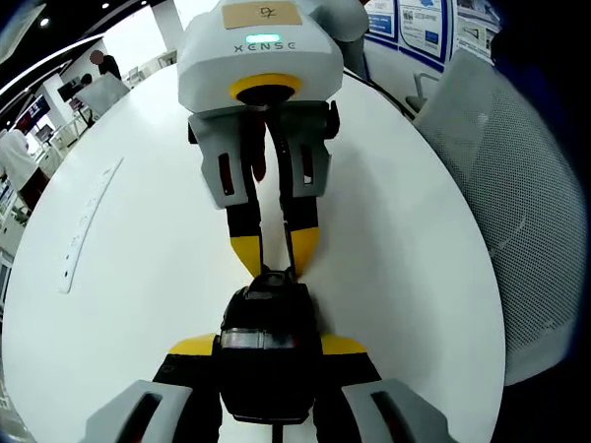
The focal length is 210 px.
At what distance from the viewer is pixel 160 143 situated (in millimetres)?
316

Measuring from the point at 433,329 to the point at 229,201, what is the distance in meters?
0.198

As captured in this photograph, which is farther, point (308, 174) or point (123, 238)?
point (123, 238)

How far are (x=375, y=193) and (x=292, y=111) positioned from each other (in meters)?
0.140

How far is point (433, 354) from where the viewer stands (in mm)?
124

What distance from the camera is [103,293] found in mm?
159

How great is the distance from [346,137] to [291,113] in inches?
7.29

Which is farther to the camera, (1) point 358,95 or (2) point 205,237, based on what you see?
(1) point 358,95

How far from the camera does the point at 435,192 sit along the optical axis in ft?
0.722

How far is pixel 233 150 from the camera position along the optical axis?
124 millimetres

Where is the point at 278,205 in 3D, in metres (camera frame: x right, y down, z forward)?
(-0.018, -0.017, 0.215)

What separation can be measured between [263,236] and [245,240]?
0.052 m

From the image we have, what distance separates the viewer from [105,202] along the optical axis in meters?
0.243

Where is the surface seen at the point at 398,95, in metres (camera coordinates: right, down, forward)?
(1.265, -1.507, 1.967)

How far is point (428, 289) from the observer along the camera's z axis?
0.517 ft

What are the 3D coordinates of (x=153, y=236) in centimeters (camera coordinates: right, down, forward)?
(-16.2, 1.6, 20.0)

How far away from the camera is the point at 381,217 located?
0.202 meters

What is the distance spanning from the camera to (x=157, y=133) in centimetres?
34.4

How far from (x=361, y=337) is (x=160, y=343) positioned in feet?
0.573

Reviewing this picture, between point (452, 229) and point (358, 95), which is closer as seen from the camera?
point (452, 229)

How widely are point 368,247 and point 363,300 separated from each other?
0.050 m

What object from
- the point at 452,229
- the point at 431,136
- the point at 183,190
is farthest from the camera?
the point at 431,136

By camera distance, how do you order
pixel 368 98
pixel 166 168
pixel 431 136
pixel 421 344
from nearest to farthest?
pixel 421 344 → pixel 166 168 → pixel 431 136 → pixel 368 98
